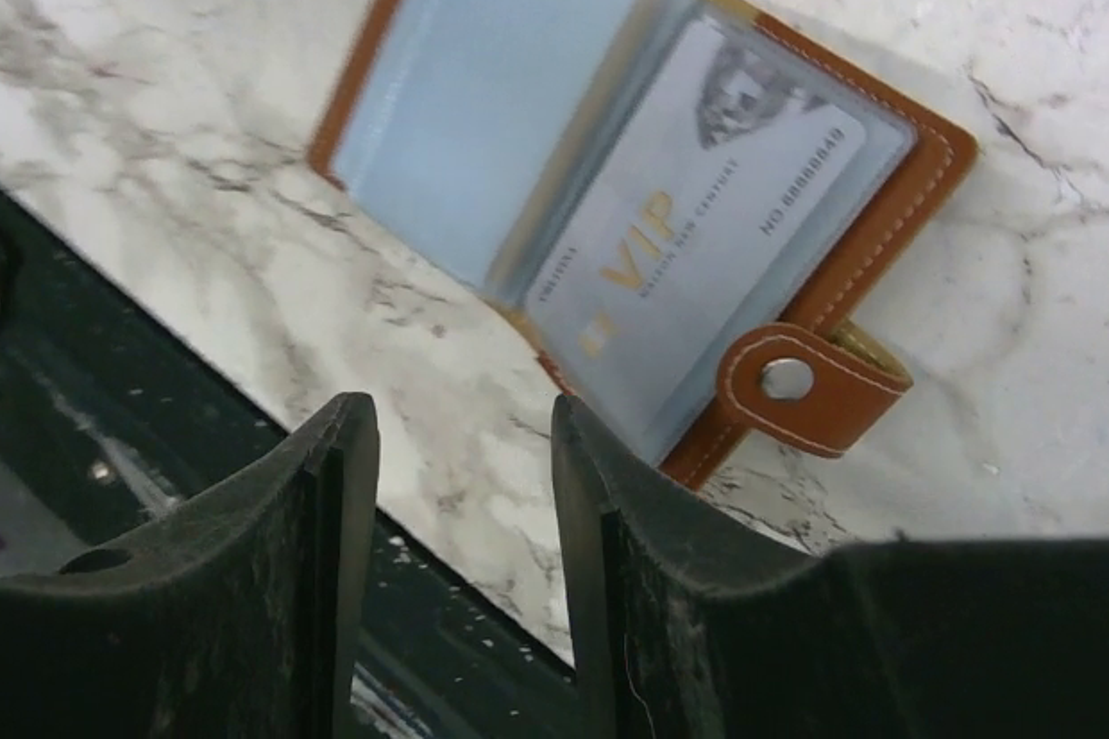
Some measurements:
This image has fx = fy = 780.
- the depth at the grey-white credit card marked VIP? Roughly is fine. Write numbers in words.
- One hundred sixty-seven millimetres.
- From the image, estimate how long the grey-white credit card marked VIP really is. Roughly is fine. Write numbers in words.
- Ninety-two millimetres.
